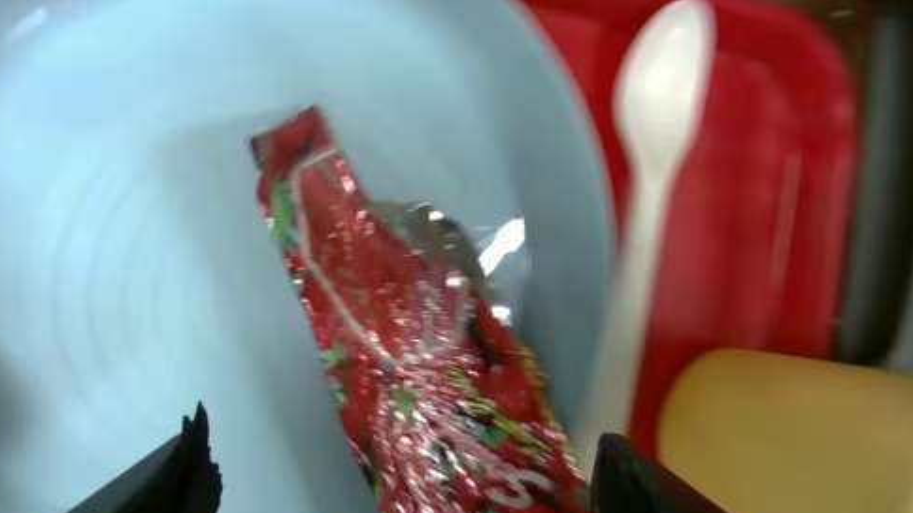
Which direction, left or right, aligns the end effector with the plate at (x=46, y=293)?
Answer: left
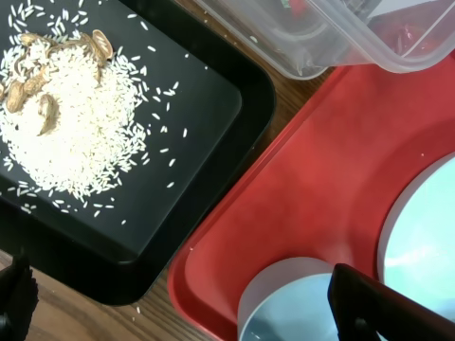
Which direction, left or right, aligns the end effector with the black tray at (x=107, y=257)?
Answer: left
